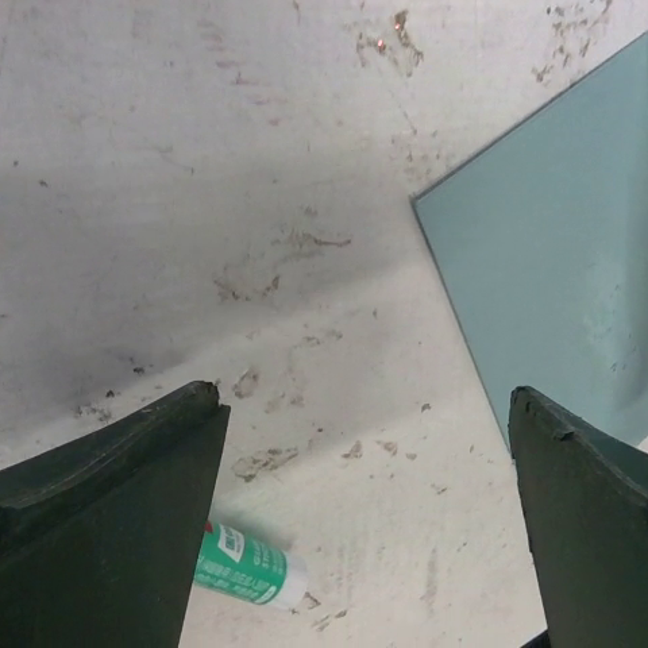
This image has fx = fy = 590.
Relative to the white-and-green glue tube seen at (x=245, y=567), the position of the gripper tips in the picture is higher.
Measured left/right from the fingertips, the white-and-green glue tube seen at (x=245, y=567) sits 39 millimetres to the left.
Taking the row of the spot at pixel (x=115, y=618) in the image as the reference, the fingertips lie above it.
